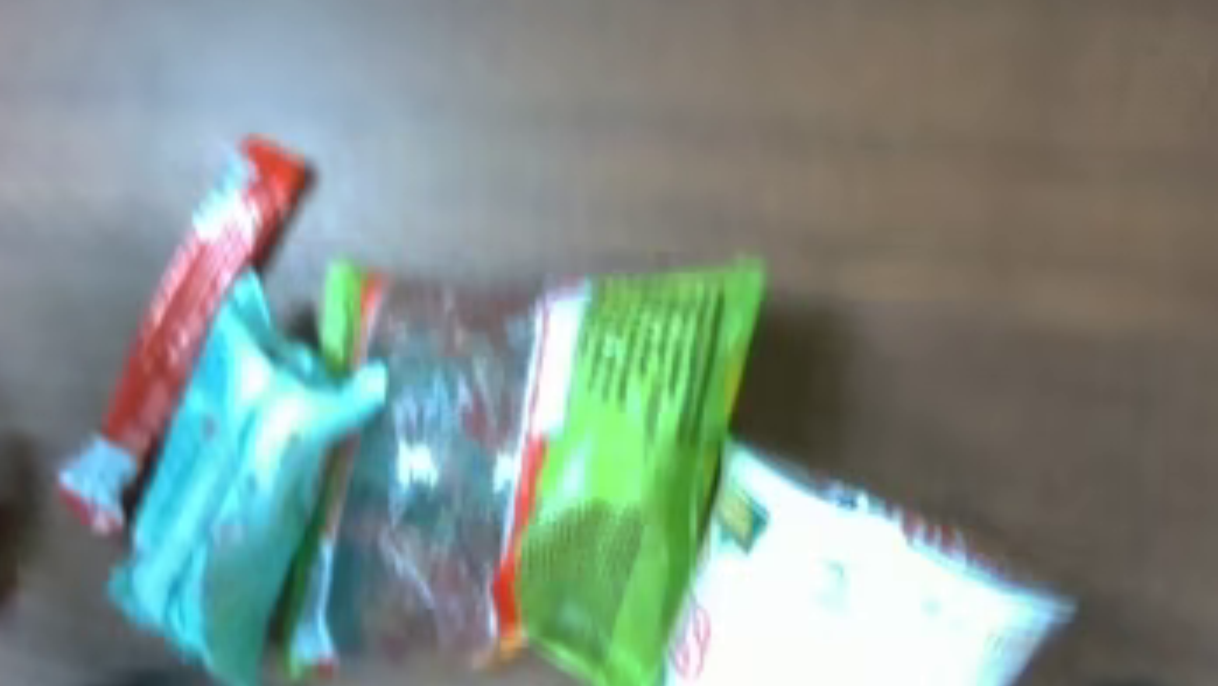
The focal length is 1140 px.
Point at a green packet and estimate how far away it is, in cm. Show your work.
Pixel: (271, 414)
Opposite edges: (176, 647), (304, 343)
Apparent size = √((304 − 176)² + (647 − 343)²) = 330 px
Real size ≈ 10.5 cm
Distance = focal length × real size / apparent size = 1140 × 10.5 / 330 = 36.3 cm
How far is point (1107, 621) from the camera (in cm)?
32.0
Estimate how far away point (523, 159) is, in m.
0.403
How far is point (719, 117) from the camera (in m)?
0.385
